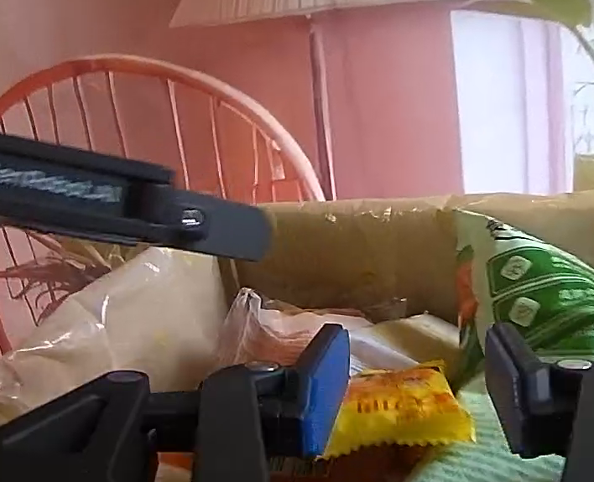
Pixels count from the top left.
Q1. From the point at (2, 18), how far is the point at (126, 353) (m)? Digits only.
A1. 0.385

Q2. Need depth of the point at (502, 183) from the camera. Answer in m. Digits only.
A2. 0.490

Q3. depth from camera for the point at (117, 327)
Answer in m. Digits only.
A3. 0.276

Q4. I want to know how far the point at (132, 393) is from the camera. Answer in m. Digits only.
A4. 0.091

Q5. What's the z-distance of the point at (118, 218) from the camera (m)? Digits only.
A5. 0.179

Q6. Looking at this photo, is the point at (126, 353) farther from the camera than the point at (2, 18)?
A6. No

